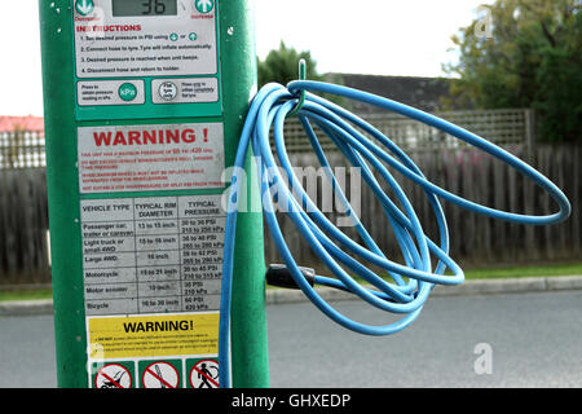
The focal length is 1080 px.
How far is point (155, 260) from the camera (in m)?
1.973
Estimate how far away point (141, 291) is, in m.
1.980
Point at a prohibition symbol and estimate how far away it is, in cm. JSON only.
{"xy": [161, 375], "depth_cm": 199.7}
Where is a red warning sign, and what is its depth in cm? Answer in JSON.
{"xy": [150, 157], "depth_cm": 194.7}
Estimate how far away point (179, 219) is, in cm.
196.1
